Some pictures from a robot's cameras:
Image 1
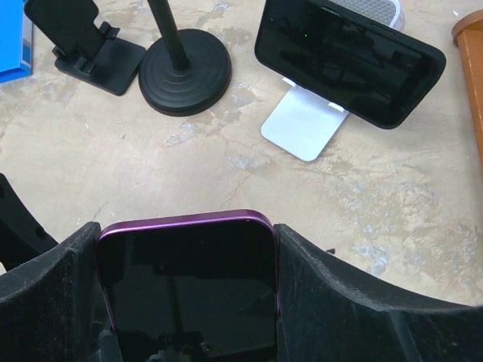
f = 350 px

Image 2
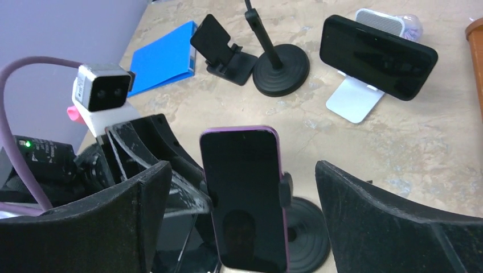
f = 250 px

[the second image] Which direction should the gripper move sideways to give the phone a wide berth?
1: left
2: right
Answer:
1
